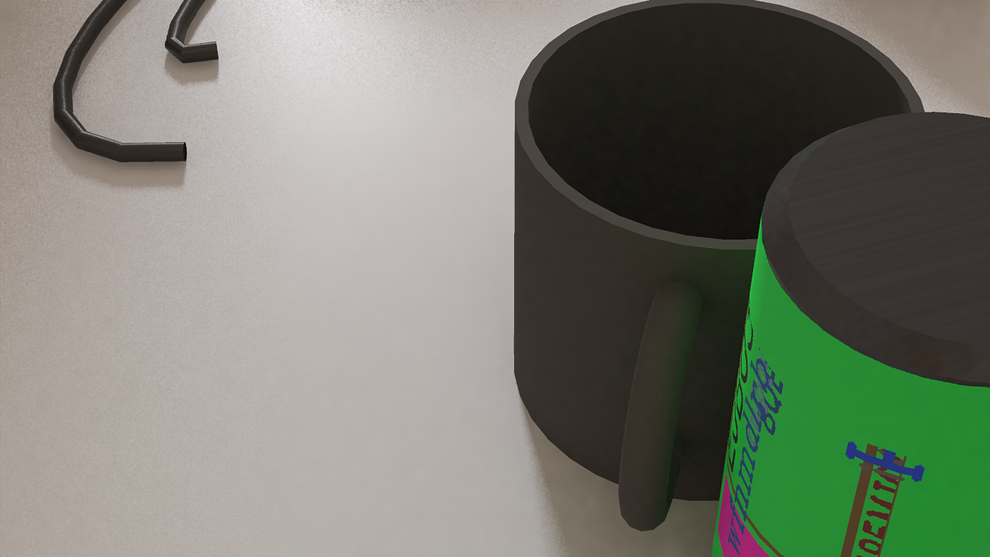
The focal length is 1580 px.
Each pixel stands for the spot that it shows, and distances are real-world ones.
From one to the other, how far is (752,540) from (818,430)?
0.042 m

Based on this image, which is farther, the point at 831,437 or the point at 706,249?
the point at 706,249

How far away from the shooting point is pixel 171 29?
50.4 cm

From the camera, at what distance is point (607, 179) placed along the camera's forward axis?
411 millimetres

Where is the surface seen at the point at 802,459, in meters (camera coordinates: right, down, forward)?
(0.053, 0.031, 0.270)

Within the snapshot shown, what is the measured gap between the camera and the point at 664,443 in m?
0.311

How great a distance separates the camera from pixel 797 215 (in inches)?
10.30

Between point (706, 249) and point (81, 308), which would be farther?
point (81, 308)

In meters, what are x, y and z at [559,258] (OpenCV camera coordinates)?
(0.014, -0.004, 0.342)

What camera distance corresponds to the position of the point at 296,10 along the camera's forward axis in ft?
1.709

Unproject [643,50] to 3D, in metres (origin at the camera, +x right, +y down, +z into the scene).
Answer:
(0.036, -0.056, 0.387)

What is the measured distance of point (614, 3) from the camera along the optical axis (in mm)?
523

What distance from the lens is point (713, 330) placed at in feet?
1.092

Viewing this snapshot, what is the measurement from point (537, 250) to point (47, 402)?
0.135 meters

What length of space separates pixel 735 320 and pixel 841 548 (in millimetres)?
68

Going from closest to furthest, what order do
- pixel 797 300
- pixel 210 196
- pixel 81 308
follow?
pixel 797 300, pixel 81 308, pixel 210 196

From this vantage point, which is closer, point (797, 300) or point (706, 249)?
point (797, 300)

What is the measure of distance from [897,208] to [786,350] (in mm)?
30

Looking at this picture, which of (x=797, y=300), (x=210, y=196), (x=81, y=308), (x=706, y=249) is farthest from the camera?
(x=210, y=196)

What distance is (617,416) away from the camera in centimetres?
36.0

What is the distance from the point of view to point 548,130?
1.244 feet

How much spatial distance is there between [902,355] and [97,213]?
0.272 metres

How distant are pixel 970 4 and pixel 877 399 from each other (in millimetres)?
309
